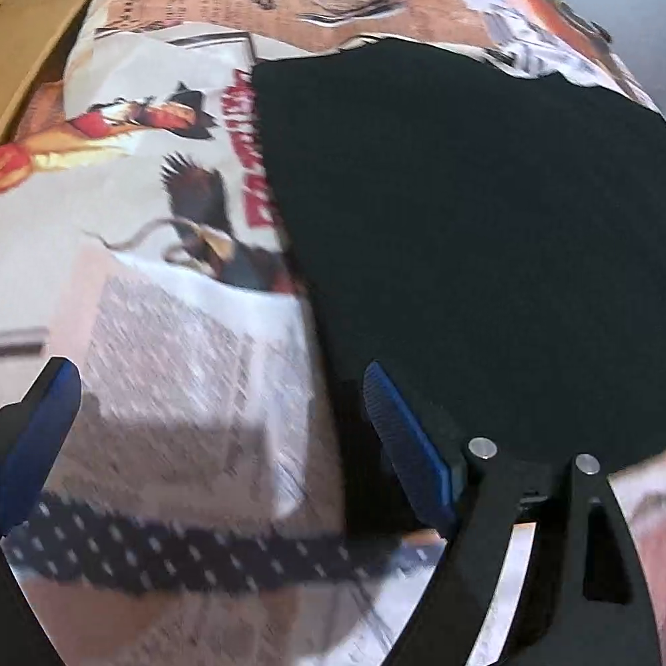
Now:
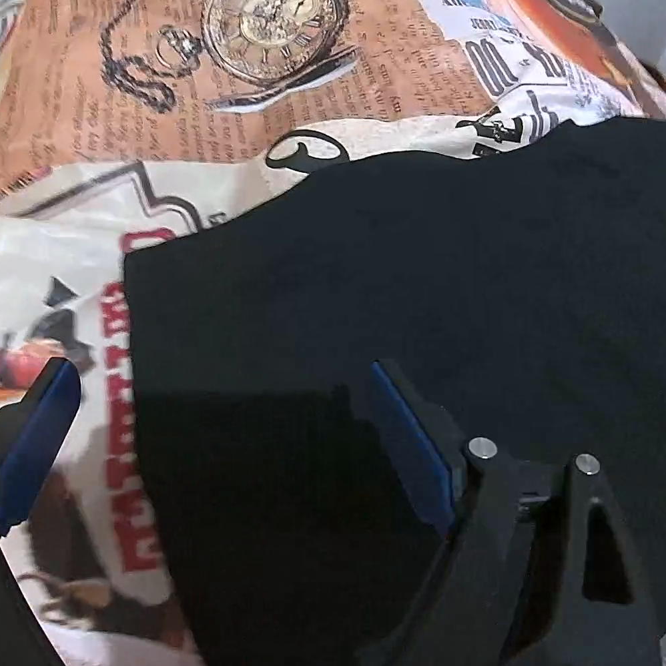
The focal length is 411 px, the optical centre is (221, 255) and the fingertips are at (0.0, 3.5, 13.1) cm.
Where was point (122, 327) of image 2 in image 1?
[238, 111]
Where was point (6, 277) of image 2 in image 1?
[141, 73]
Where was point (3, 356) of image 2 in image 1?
[143, 108]
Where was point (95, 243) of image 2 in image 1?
[214, 70]
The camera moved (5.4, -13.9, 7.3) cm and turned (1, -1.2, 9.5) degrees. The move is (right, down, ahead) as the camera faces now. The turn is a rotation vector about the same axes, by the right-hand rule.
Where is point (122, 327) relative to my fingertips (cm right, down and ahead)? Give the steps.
Same point in image 1: (238, 111)
Lens distortion: small
Corrected for the turn = (238, 111) rotated by (-1, 1.2, -9.5) degrees = (223, 117)
Shift in y = 117 - 327 = -210 px
Pixels from centre = 117 - 255 = -138 px
Depth = (focal length × move down - pixels from centre × move ahead) / shift = (411 × (-13.9) - (-138) × 7.3) / (-210) = (-5712.9 - (-1007.4)) / (-210) = -4705.5 / (-210) = 22.4 cm
Right of the camera ≈ -5.6 cm
Down from the camera ≈ 4.1 cm
Offset = (right, down, depth) - fingertips = (-5.6, 4.1, 22.4) - (0.0, 3.5, 13.1) = (-5.6, 0.6, 9.3) cm
Between the fingers? no
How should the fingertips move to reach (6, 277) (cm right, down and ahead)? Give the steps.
Same point in image 1: (141, 73)
Lens distortion: too large to triangulate
Depth ≈ 22.1 cm
Right of the camera ≈ -12.8 cm
Down from the camera ≈ 1.3 cm
Offset = (right, down, depth) - fingertips = (-12.8, 1.3, 22.1) - (0.0, 3.5, 13.1) = (-12.8, -2.2, 9.0) cm
Between the fingers? no
